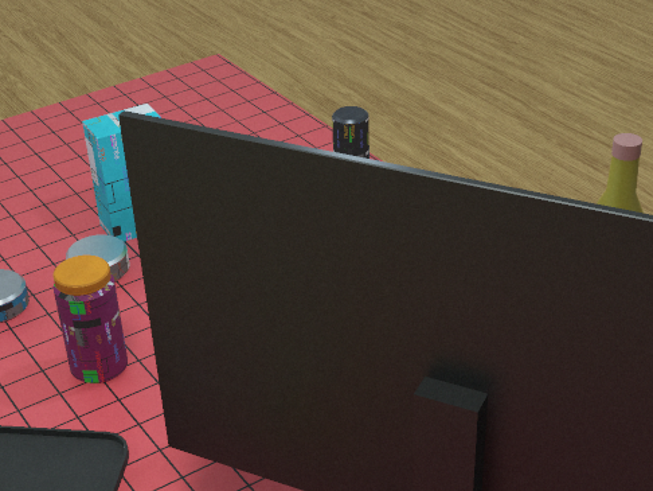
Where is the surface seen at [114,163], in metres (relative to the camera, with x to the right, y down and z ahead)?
(-0.293, -0.113, 1.604)

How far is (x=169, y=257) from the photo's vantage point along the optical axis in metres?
1.028

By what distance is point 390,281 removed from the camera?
0.932m

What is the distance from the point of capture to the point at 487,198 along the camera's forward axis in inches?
33.51

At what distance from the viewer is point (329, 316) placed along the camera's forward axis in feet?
3.217

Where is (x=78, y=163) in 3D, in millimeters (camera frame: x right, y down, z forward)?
(-401, -133, 1874)

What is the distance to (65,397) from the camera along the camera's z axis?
4.550 feet

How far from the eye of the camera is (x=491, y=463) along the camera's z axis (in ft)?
3.237

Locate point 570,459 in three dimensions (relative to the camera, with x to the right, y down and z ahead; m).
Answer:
(0.199, 0.174, 0.945)

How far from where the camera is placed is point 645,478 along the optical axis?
3.023ft

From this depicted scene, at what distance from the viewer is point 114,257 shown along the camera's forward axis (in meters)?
1.576

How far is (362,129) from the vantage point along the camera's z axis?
1.684 m
